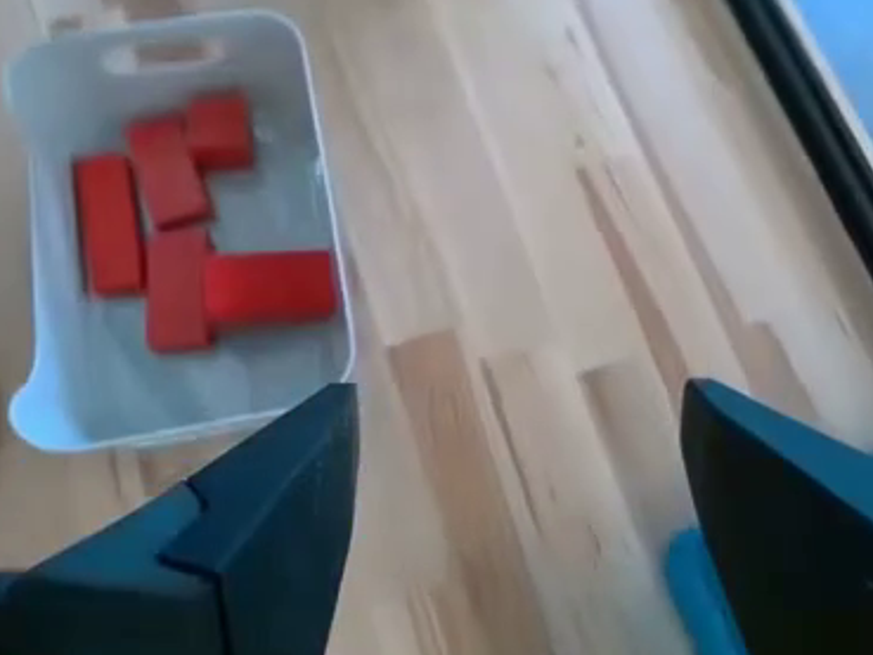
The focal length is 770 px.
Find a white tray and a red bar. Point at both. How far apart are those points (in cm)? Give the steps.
White tray: at (107, 396), depth ≈ 37.9 cm
Red bar: at (102, 173), depth ≈ 39.9 cm
Gap across the image ≈ 11.4 cm
Depth gap = 39.9 - 37.9 = 2.0 cm
Total distance = √(gap across the image² + depth gap²) = √(11.4² + 2.0²) = 11.6 cm
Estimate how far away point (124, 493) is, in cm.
36.7
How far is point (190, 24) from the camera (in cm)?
36.5
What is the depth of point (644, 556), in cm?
38.1
